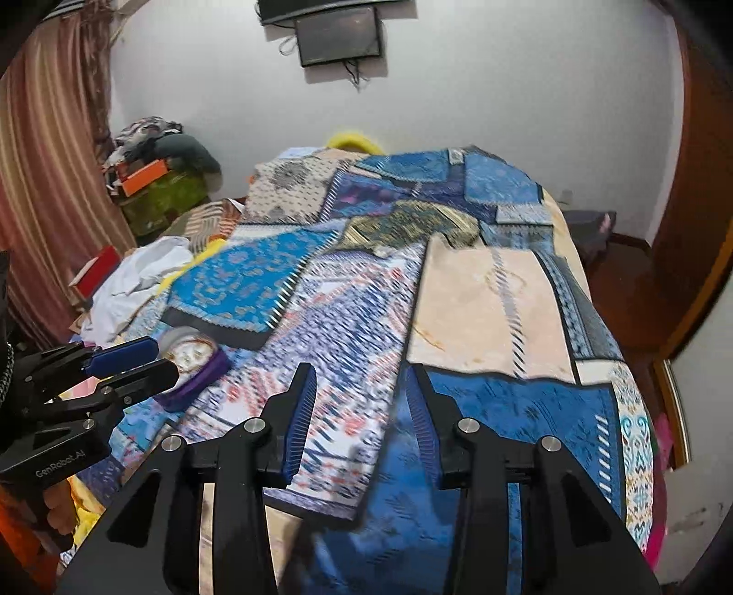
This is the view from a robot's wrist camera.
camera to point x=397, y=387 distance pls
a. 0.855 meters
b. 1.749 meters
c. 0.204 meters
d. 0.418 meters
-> c.
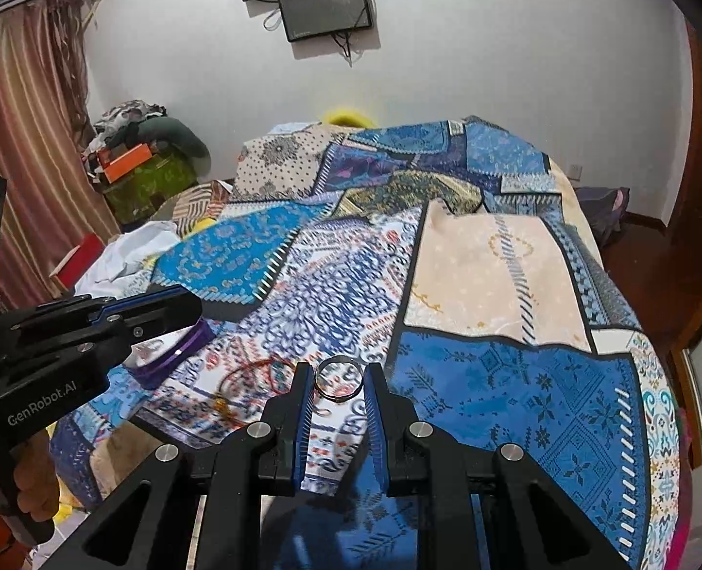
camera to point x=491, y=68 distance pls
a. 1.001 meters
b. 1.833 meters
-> a.
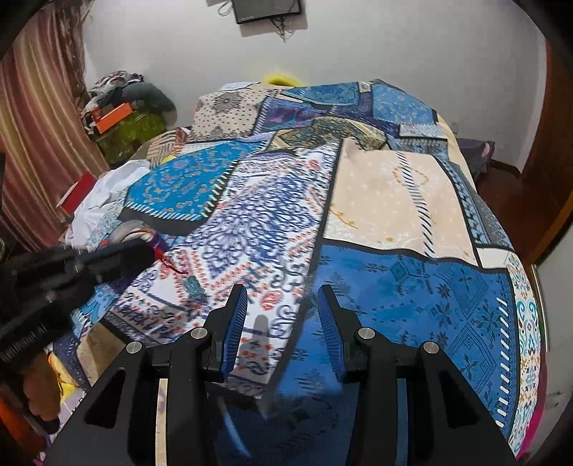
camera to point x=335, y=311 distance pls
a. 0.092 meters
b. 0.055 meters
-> a.
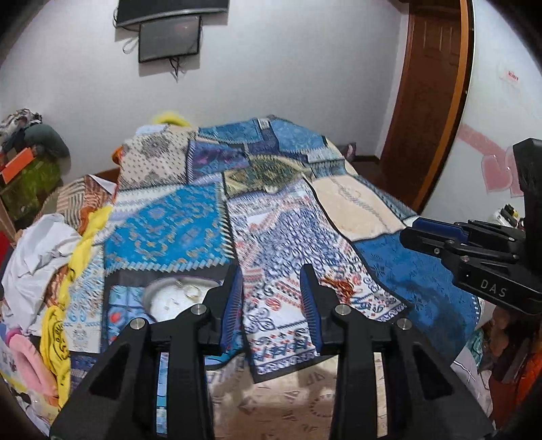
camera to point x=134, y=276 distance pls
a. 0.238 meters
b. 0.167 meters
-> a.
